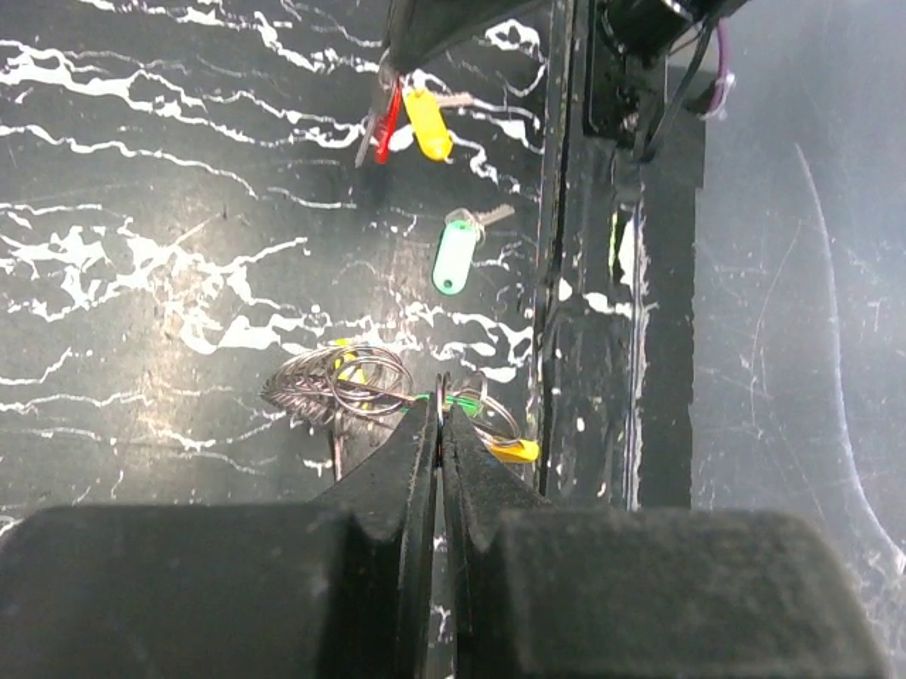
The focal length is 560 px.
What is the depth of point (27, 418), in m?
0.272
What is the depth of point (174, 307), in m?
0.303
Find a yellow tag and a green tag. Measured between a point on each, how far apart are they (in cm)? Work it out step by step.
Yellow tag: at (422, 109), depth: about 37.0 cm
Green tag: at (460, 234), depth: about 36.3 cm
Gap across the image: about 8.9 cm
Depth gap = 37.0 - 36.3 = 0.7 cm
Distance = sqrt(gap across the image^2 + depth gap^2) = sqrt(8.9^2 + 0.7^2) = 8.9 cm
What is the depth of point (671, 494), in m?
0.394
